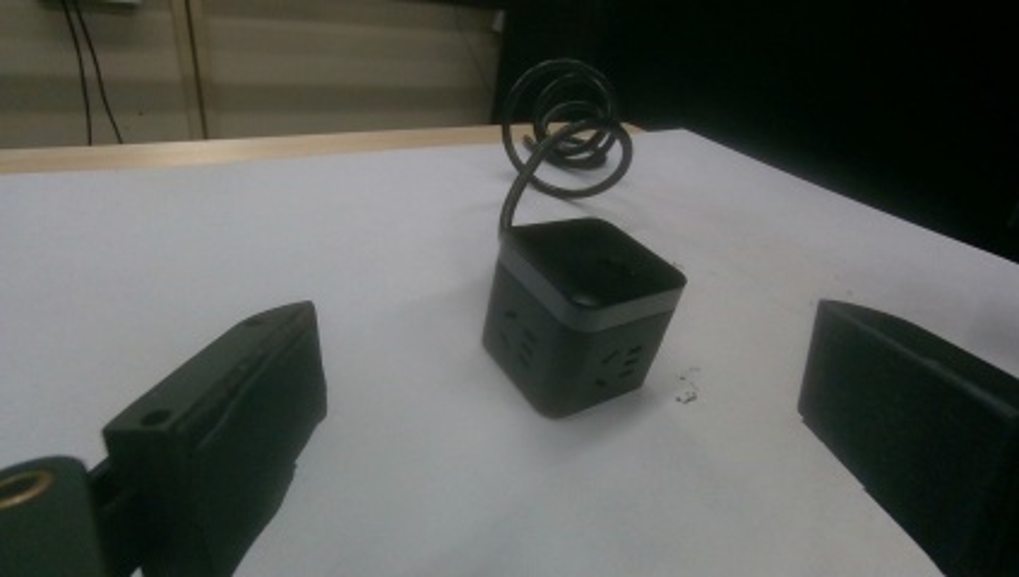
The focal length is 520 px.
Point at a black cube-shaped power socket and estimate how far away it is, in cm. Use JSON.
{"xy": [582, 313], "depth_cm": 18.1}
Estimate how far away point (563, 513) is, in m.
0.176
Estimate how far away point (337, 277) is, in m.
0.265
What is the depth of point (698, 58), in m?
0.929
